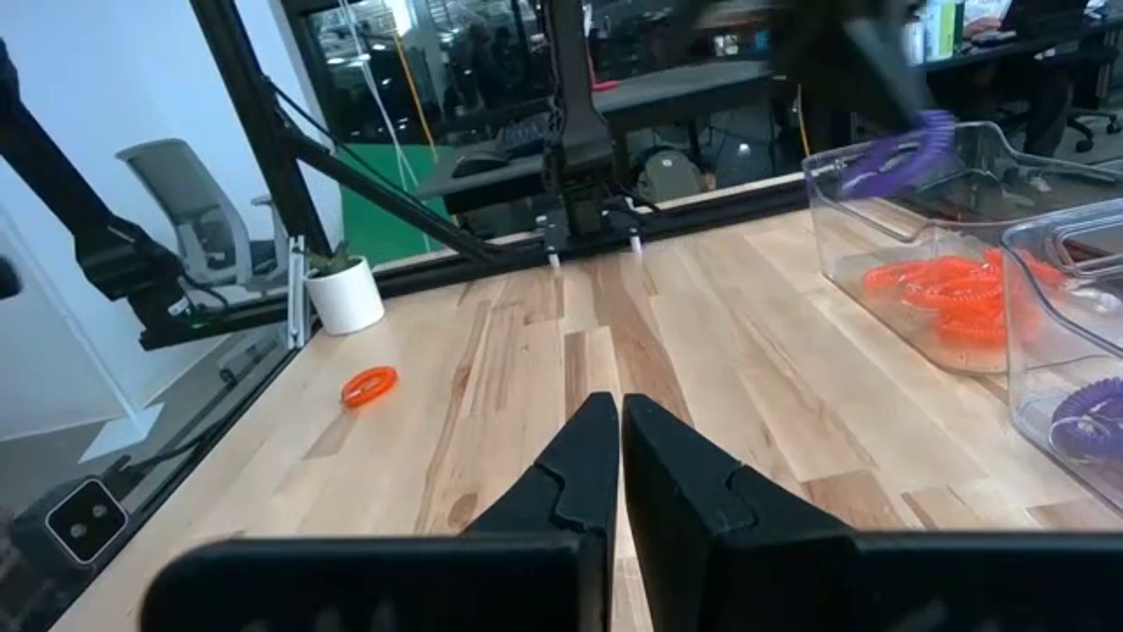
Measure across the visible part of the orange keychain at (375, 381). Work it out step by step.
Real size ≈ 5.2 cm
Endpoints: (342, 398), (396, 371)
Size in pixels = √((396 − 342)² + (398 − 371)²) = 60 px
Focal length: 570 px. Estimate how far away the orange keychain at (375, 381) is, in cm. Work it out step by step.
Distance = focal length × real size / size in pixels = 570 × 5.2 / 60 = 49.4 cm
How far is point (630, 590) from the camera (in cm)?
27.1
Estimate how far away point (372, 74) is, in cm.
329.6
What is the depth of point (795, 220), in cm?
70.2
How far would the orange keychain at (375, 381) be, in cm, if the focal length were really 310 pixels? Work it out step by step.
Distance = focal length × real size / size in pixels = 310 × 5.2 / 60 = 26.9 cm
